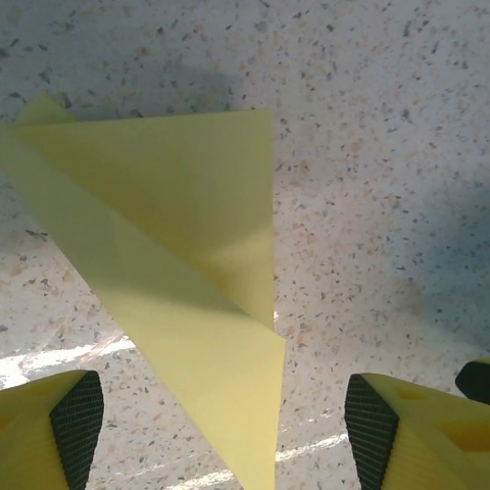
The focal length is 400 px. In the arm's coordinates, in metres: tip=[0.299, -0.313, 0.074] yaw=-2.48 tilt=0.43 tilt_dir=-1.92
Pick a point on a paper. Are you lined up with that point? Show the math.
Paper: pixel (155, 204)
Where the gripper would land: (173, 311)
Offset right in the image: about -0.002 m
Offset up in the image: about 0.035 m
Image right, in the arm's axes = (cos(yaw), sin(yaw)) = (cos(-2.48), sin(-2.48)) = (-0.789, -0.614)
Image up, in the arm's axes = (-sin(yaw), cos(yaw)) = (0.614, -0.789)
Move = offset right * image right + offset up * image up = -0.002 * (-0.789, -0.614) + 0.035 * (0.614, -0.789) = (0.023, -0.026) m
Goal = tip + move = (0.299, -0.313) + (0.023, -0.026) = (0.322, -0.339) m
Length of the move = sqrt(0.023^2 + (-0.026)^2) = 0.035 m
Lined up (within 0.02 m)? 0.035 >= 0.02, so no
